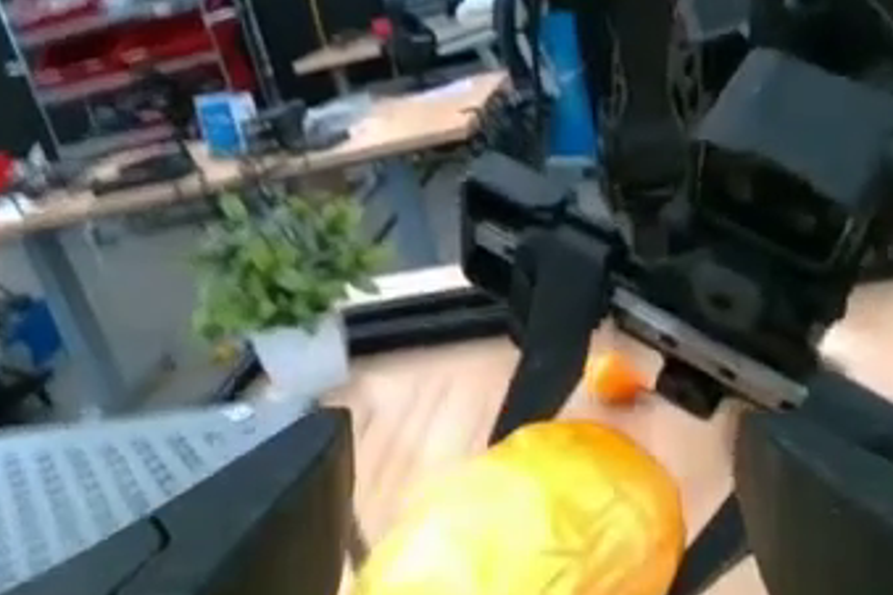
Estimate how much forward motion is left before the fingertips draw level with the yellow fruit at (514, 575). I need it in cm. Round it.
5

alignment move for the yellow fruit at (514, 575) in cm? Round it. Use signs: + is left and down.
+0, +6

